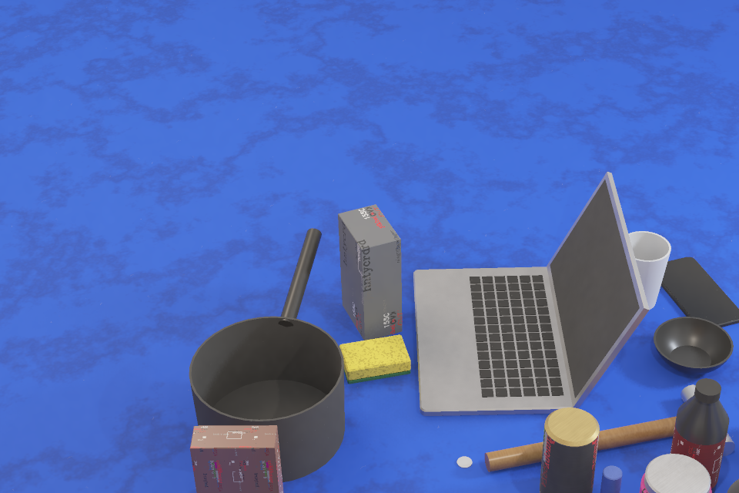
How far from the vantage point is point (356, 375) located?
1801 millimetres

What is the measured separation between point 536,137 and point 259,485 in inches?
39.82

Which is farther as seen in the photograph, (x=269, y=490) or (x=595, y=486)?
(x=595, y=486)

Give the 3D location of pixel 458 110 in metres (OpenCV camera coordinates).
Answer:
(0.164, -0.250, 2.387)

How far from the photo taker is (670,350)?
1.840 metres

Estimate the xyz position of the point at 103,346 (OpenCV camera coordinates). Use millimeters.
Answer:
(-387, 145, 1886)

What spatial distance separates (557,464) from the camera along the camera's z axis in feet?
5.145

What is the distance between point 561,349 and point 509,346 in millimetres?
73

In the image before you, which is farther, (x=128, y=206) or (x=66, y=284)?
(x=128, y=206)

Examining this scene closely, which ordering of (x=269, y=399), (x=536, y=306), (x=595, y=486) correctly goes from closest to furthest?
(x=595, y=486) → (x=269, y=399) → (x=536, y=306)

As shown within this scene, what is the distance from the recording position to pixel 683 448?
5.191ft

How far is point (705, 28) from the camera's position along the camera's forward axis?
261.5 cm

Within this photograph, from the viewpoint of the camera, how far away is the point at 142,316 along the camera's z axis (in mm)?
1937

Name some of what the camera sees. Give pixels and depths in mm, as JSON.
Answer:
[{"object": "pot", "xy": [276, 378], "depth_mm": 1813}, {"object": "laptop", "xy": [530, 322], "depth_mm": 1885}]

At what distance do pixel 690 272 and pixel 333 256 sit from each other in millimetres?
550

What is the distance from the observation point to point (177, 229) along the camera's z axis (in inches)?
83.17

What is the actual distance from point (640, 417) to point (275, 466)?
0.531m

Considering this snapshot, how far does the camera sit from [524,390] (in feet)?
5.814
